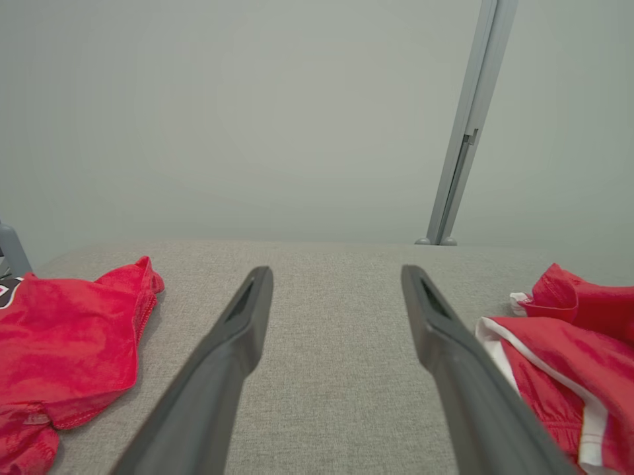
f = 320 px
Q: I'm checking: the spot at pixel (x=528, y=24) further than 100 centimetres from the camera? Write 1 for yes and 0 for no.
A: 0
Q: How far into the scene is the spot at pixel (x=572, y=359), counting from the camera (cm)? Roughly is fine.
A: 19 centimetres.
Q: Please give distance of the spot at pixel (x=572, y=359) from the spot at pixel (x=528, y=303). (Unit: cm) Roughly is fine.
A: 10 centimetres.
Q: 40 centimetres — is the spot at pixel (x=203, y=172) closer than that to the camera? Write 1 for yes and 0 for no.
A: 0
Q: Which is the far one, the spot at pixel (x=128, y=206) or the spot at pixel (x=107, y=89)?
A: The spot at pixel (x=128, y=206).
Q: Tell me how far it is between the spot at pixel (x=107, y=89) and the spot at pixel (x=528, y=24). (Unit: cm) Roughly is fine.
A: 79 centimetres.
Q: From the camera, how far is the spot at pixel (x=627, y=415) (cm)? Roughly is fine.
A: 15 centimetres.
Q: how far the spot at pixel (x=203, y=172) from the spot at pixel (x=128, y=206)
(Unit: cm) Roughly is fine.
A: 18 centimetres.
